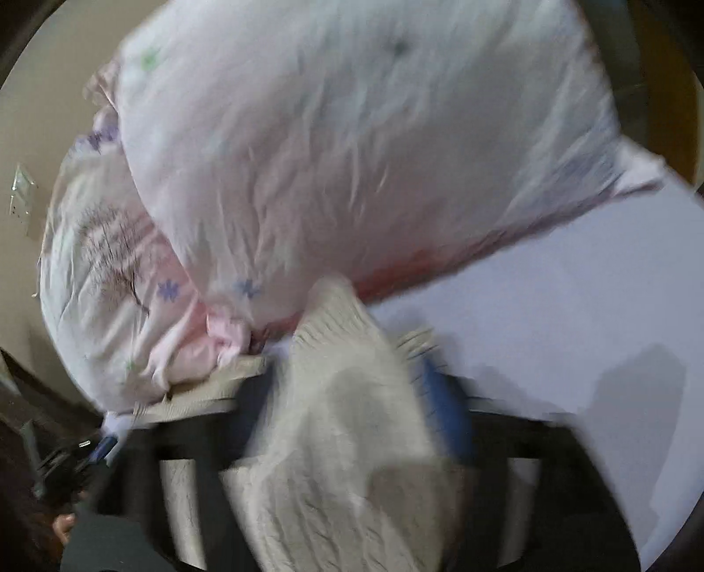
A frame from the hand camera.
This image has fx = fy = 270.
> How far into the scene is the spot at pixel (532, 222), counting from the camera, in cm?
About 14.8cm from the camera.
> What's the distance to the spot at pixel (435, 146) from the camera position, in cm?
11.2cm from the camera.
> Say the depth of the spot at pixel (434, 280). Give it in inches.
It's roughly 8.1in from the lens.
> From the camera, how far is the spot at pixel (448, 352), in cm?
Looks like 16.7cm.
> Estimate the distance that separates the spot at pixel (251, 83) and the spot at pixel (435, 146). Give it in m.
It comes to 0.094m.
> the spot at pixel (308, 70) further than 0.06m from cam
yes
